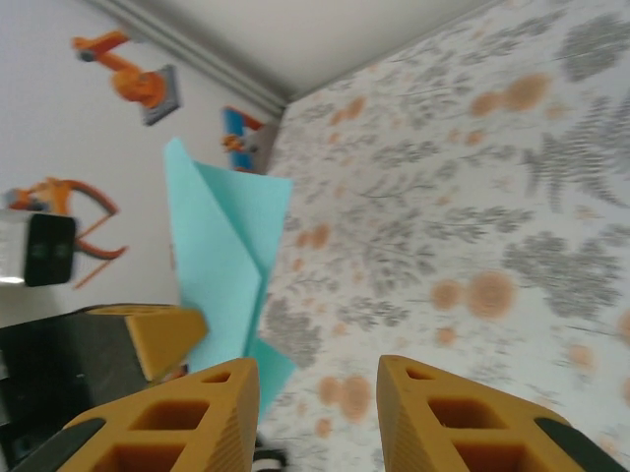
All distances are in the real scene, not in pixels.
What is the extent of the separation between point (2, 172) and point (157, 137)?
9.31 inches

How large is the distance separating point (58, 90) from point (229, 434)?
723mm

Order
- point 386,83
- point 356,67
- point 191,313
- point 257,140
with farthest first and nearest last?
point 257,140 > point 356,67 > point 386,83 > point 191,313

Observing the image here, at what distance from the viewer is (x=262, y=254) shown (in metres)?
0.223

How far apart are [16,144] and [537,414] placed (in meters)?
0.730

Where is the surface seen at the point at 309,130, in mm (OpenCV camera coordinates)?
(-11, -182, 671)

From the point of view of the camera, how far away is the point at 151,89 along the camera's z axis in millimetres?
698

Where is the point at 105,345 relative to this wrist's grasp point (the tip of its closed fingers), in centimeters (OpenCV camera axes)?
(-11.0, 2.3, 10.7)

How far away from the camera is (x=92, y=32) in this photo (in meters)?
0.640

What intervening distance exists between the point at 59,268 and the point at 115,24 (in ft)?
1.988

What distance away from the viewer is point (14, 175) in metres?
0.578

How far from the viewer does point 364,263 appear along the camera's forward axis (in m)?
0.453

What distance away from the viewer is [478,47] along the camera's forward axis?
1.402 feet

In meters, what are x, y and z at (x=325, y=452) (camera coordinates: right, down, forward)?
(0.010, 0.227, 0.401)

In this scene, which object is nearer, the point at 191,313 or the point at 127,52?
the point at 191,313

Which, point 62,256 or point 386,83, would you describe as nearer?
point 62,256

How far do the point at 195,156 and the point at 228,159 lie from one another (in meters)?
0.070

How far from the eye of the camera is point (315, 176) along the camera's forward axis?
1.982 feet

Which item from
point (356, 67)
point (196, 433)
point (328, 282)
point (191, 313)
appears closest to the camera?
point (196, 433)

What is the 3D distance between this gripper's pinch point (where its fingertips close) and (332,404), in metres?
0.356

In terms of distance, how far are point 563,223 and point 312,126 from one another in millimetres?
457

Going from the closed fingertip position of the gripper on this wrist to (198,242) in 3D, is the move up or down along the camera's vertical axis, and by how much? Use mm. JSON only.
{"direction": "up", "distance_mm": 30}

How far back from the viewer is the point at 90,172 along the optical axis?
2.095 feet

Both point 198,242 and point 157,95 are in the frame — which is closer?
point 198,242

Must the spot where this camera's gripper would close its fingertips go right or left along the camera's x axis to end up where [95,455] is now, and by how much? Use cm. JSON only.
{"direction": "left", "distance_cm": 3.2}

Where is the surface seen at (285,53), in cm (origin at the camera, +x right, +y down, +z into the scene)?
(-5.6, -34.0, 72.2)

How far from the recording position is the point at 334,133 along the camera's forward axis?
0.606 metres
